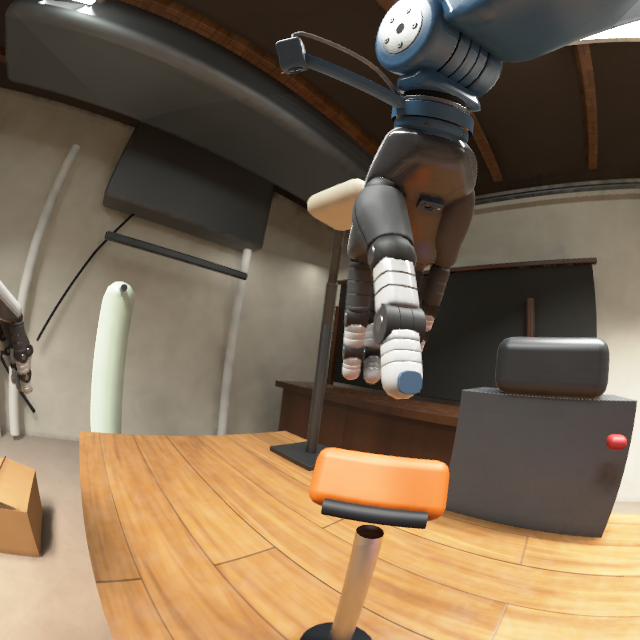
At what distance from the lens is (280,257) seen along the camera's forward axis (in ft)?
12.034

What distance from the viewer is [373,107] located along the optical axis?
196.2 centimetres

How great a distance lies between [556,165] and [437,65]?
10.655 ft

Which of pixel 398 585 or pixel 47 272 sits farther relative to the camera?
pixel 47 272

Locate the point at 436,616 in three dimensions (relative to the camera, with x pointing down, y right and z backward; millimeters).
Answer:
(471, 185, -255)

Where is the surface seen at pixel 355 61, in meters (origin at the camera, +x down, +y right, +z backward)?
(-1.894, 0.260, -1.502)

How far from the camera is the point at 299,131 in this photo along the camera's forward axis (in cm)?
196.5

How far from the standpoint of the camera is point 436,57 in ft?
0.414

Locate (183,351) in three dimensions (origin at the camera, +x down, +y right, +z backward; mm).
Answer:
(327, -1415, -2751)

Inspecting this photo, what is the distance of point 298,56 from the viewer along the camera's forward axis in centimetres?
13.9

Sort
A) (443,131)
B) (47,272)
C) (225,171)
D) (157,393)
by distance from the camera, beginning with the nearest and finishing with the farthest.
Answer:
(443,131) < (47,272) < (157,393) < (225,171)

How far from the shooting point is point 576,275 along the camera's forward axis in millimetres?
1815

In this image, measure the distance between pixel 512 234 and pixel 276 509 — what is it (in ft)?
10.720

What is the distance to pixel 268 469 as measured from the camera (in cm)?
88.4

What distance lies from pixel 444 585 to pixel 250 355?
3.191 m

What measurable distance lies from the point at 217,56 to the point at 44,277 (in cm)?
230.9

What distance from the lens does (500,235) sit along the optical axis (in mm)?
2667

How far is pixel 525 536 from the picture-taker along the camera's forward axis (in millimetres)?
438

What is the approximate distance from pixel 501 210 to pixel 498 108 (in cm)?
133.7

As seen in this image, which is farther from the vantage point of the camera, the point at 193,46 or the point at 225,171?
the point at 225,171

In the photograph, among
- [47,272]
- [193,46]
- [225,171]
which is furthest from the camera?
[225,171]

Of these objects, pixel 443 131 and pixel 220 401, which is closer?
pixel 443 131

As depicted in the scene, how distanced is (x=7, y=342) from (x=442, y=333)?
300.7 cm
